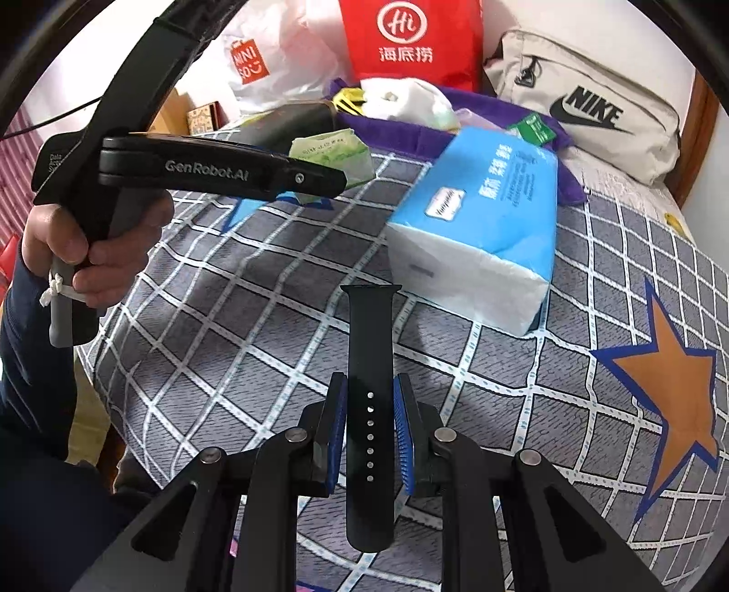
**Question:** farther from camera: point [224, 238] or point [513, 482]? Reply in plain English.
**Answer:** Point [224, 238], by depth.

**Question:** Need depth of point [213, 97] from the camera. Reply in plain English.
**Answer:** It's about 610 mm away.

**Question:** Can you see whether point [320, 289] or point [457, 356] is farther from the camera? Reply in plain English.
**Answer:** The more distant is point [320, 289].

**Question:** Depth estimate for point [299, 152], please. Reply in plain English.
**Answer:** Around 174 mm.

